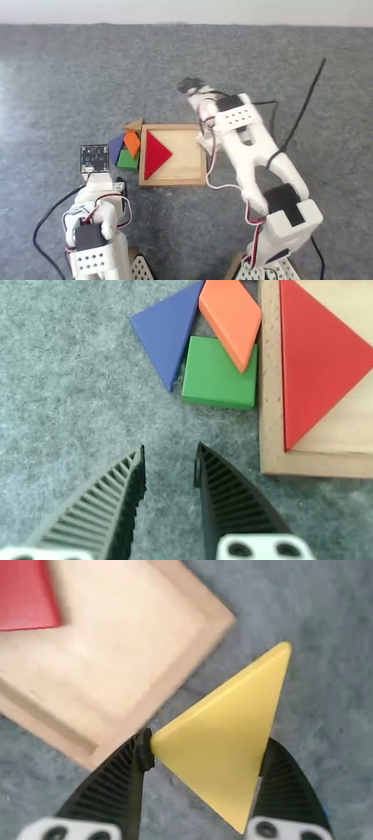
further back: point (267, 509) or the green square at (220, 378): The green square at (220, 378)
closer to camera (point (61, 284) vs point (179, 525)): Point (179, 525)
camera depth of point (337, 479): 141 mm
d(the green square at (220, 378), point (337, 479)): 71 mm
